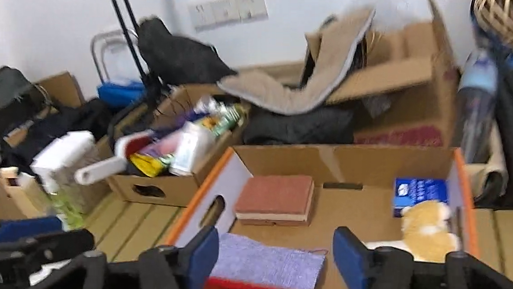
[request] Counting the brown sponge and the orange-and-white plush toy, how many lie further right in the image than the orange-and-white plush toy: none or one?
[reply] none
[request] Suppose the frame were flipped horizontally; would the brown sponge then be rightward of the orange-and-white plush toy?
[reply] yes
